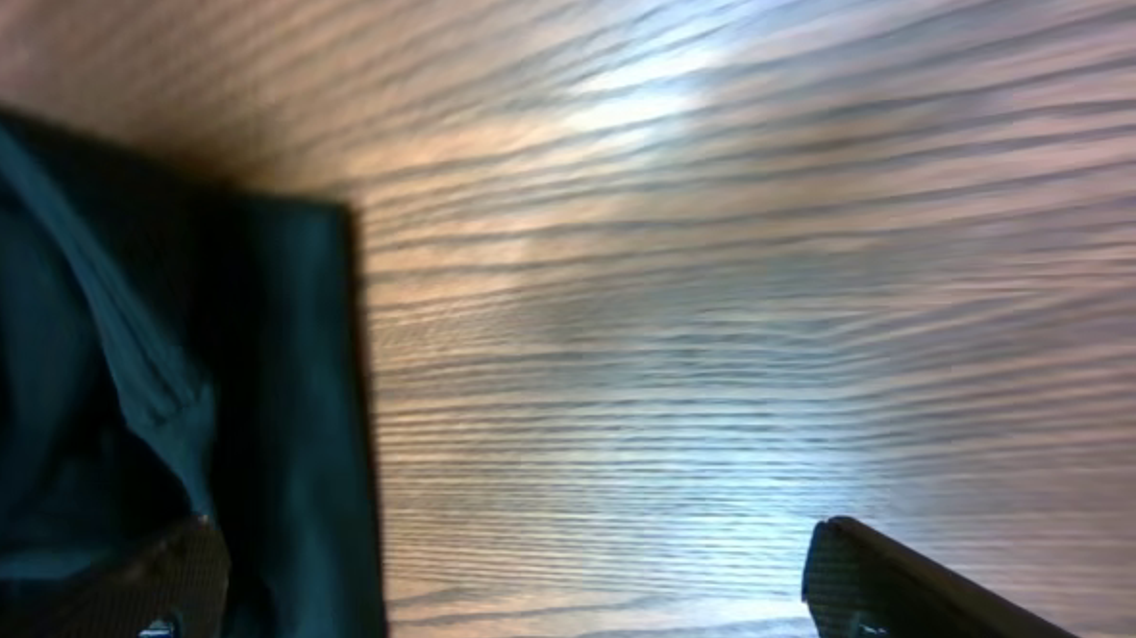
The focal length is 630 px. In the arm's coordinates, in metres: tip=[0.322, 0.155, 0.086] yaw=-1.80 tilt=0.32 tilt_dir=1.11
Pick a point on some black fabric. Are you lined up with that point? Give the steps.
Black fabric: pixel (133, 398)
Spot straight below the gripper: (620, 330)
Gap right in the image ≈ -0.118 m
Gap up in the image ≈ -0.012 m
Image right, in the arm's axes = (cos(yaw), sin(yaw)) = (cos(-1.80), sin(-1.80)) = (-0.227, -0.974)
Image up, in the arm's axes = (-sin(yaw), cos(yaw)) = (0.974, -0.227)
Move = gap right × image right + gap up × image up = -0.118 × (-0.227, -0.974) + (-0.012) × (0.974, -0.227) = (0.015, 0.118) m
New position = tip + move = (0.322, 0.155) + (0.015, 0.118) = (0.337, 0.273) m
Length of the move = √(0.015² + 0.118²) = 0.119 m
Lined up (within 0.02 m)? 0.119 ≥ 0.02, so no
